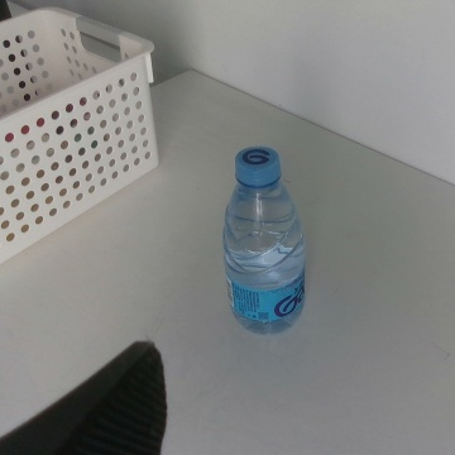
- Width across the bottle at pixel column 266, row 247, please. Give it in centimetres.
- About 6.5 cm across.
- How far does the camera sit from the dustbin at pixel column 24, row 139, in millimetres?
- Estimated at 507 mm.
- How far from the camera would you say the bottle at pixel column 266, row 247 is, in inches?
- Maybe 16.8 in.
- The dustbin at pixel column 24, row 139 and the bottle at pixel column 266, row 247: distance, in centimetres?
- It comes to 24.9 cm.
